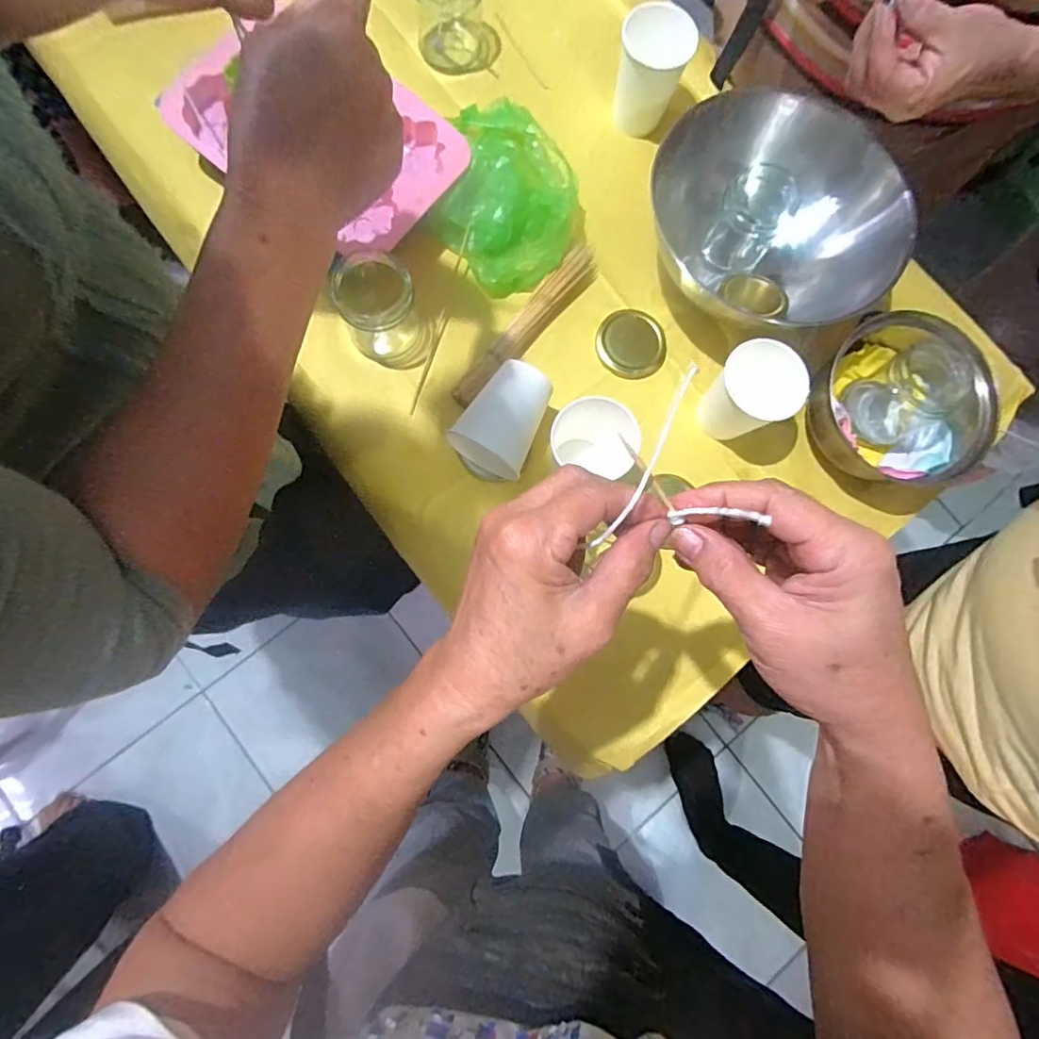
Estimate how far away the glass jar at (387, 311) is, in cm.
49.0
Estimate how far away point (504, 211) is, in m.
0.501
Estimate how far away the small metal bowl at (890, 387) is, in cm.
49.4
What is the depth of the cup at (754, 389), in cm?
48.7
